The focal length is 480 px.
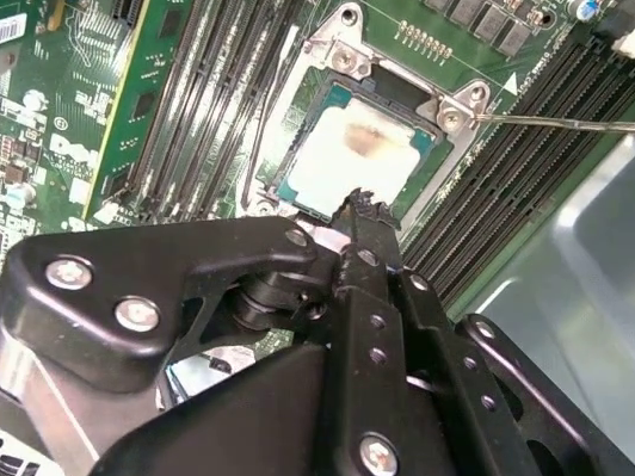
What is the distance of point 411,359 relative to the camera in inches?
4.11

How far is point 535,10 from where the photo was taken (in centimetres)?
16.3

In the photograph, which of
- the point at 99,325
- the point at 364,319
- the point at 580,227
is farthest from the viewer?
the point at 580,227

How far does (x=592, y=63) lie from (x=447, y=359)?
0.137 meters

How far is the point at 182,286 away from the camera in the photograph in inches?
3.14

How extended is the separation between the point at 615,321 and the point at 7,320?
0.573 ft

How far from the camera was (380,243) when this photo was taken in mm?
141

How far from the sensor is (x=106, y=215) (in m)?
0.190

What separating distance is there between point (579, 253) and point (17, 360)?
192 mm

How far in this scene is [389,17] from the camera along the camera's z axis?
0.166 metres

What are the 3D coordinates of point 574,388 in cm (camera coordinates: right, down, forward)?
(9.1, 5.3, 16.2)

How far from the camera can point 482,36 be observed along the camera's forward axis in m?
0.164

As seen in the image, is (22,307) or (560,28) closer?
(22,307)

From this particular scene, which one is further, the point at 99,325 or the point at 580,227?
the point at 580,227

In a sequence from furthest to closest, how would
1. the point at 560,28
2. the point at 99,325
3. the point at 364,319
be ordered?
1. the point at 560,28
2. the point at 364,319
3. the point at 99,325

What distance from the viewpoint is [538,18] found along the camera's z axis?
16.4 centimetres

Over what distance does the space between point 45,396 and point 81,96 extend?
151 mm

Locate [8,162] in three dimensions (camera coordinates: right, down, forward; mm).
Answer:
(-128, -31, 199)

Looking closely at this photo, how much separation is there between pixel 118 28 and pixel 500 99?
0.143m

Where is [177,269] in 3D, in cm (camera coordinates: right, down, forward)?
(-2.4, 0.5, 8.3)

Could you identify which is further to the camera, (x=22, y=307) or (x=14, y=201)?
(x=14, y=201)

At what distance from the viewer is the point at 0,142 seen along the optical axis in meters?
0.196

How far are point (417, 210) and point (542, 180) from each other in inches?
2.10
